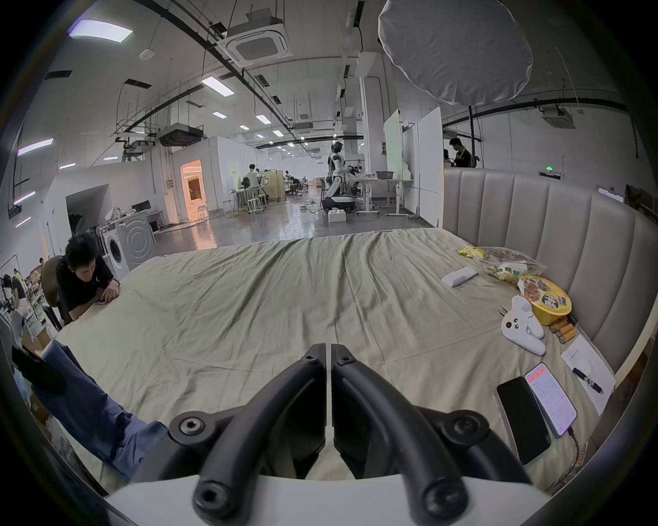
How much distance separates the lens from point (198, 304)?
490 mm

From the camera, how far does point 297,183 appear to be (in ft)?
21.203

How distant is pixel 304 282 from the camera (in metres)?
0.587

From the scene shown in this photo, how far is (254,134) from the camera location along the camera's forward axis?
6.077 meters

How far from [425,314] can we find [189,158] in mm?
8378

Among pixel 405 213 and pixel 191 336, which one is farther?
pixel 405 213

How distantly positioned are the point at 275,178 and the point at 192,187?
340.2 cm

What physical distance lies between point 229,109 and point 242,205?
149.97 inches

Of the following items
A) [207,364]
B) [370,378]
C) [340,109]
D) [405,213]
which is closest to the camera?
[370,378]

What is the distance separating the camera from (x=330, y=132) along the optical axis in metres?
6.175

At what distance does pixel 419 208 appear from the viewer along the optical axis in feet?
10.361

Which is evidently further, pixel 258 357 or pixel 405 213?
pixel 405 213

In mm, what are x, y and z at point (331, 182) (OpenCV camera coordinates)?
(61, -1816, 4125)

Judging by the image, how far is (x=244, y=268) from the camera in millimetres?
701

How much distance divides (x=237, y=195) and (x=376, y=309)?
6.963 meters

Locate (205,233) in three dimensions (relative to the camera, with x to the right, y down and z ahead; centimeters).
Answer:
(-295.2, -70.9, 402.9)

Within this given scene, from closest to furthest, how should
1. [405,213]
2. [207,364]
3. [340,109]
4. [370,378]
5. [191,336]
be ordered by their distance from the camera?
[370,378] < [207,364] < [191,336] < [405,213] < [340,109]

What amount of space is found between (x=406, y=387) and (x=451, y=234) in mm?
866

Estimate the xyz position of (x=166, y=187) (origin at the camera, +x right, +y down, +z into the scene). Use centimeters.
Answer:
(-605.8, -283.8, 520.2)

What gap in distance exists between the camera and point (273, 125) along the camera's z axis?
6020 mm

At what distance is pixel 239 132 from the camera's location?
5.916 m

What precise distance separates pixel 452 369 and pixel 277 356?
0.322 m

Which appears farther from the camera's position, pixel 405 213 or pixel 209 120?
pixel 209 120
